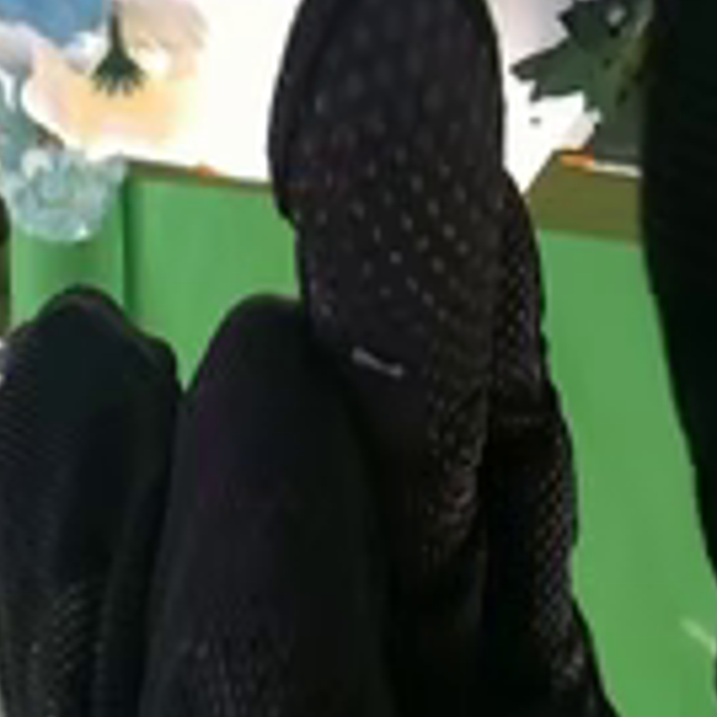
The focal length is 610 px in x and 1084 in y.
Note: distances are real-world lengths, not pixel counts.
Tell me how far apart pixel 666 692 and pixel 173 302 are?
1.043 metres

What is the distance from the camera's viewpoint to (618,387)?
1.119m

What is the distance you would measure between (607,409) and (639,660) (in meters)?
0.268

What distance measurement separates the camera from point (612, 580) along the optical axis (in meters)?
1.117

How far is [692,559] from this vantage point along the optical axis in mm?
1112

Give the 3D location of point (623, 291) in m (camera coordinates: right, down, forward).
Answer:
(0.486, -0.069, 1.121)

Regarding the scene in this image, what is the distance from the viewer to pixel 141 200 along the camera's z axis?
1.253 metres

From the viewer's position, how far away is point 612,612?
3.668 feet

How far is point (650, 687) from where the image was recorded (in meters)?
1.118

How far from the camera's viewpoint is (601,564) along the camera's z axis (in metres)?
1.118

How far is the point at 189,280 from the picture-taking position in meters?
1.237

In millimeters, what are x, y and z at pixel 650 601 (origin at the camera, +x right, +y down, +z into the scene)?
(535, 252, 1115)

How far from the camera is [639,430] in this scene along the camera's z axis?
1116 millimetres

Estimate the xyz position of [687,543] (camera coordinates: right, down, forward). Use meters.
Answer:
(0.601, 0.190, 1.112)
